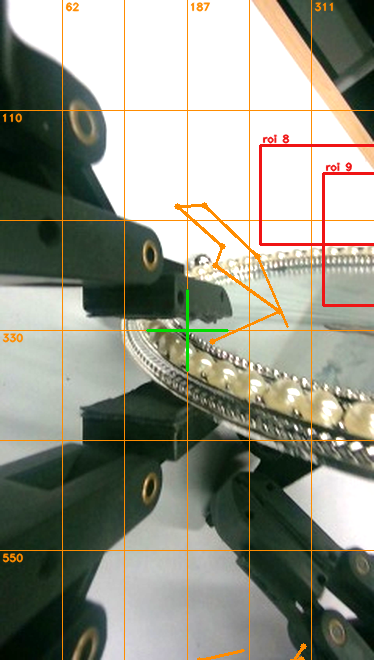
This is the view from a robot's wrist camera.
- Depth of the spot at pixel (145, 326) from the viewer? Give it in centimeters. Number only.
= 9.8
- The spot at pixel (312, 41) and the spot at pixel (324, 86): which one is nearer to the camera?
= spot at pixel (324, 86)
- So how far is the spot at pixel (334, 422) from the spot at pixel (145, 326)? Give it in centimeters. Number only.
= 5.6
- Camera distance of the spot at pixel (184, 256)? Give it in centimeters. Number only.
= 18.4
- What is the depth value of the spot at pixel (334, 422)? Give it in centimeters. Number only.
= 6.5
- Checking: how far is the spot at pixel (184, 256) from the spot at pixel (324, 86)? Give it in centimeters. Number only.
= 34.4
